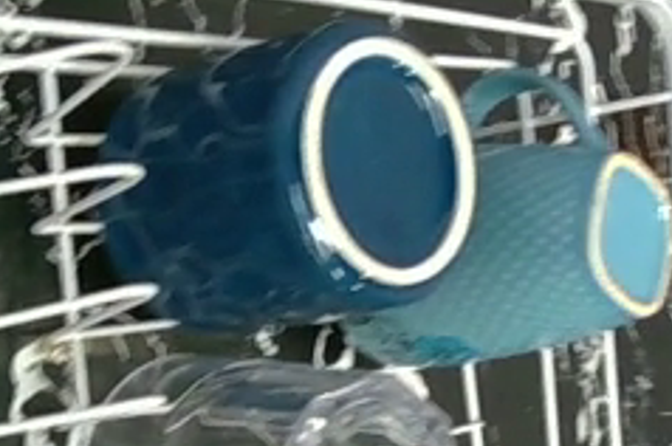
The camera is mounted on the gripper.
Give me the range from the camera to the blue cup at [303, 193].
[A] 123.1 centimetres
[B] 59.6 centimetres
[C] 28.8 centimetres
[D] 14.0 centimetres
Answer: [C] 28.8 centimetres
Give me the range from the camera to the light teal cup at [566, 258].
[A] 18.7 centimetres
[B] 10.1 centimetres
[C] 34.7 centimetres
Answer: [C] 34.7 centimetres
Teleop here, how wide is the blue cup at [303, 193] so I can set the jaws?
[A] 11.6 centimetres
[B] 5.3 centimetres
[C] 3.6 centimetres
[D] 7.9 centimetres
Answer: [D] 7.9 centimetres
